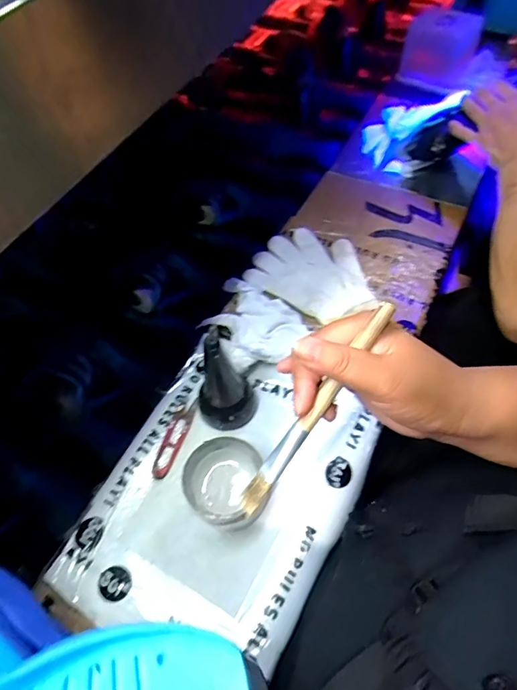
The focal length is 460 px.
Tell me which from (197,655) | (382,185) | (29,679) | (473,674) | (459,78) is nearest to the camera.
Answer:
(473,674)

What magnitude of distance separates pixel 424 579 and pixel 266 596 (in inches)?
8.24

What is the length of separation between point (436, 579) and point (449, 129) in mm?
650

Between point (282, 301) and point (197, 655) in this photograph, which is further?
point (282, 301)

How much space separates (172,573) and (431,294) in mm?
482

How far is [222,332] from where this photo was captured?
0.61 m

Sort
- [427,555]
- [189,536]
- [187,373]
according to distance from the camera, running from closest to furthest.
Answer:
[427,555] → [189,536] → [187,373]

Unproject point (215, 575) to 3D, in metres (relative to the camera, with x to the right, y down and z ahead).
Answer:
(-0.043, 0.231, 0.459)

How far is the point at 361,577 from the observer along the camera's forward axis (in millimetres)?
328

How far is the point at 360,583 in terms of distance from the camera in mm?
325

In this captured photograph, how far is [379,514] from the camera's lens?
1.247 ft

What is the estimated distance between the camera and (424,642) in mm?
216

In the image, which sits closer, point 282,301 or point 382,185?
point 282,301

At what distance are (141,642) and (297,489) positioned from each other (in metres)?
0.27

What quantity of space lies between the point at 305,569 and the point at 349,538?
0.11 m

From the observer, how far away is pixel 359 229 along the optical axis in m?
0.72

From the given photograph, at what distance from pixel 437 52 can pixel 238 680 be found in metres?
1.04

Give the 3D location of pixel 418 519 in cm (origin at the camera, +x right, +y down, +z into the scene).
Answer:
(11.5, 12.6, 33.0)

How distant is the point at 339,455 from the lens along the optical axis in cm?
51.5

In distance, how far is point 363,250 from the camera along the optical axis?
69.0cm

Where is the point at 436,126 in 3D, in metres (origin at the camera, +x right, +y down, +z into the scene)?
(0.278, -0.341, 0.715)

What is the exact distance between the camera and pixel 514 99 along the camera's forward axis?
0.62 meters

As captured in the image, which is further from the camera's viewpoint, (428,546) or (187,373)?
(187,373)
